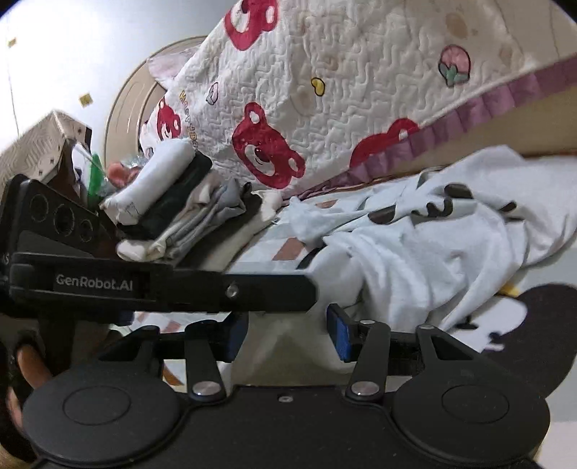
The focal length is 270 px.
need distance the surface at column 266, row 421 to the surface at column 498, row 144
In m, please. They're about 0.541 m apart.
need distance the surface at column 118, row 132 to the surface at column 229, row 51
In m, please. They're about 1.014 m apart.
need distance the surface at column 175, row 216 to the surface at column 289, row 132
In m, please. They're about 0.335 m apart.
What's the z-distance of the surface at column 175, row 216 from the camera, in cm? Looks like 54.6 cm.
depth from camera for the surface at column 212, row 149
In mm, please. About 823 mm from the camera.
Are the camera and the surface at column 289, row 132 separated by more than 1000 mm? no
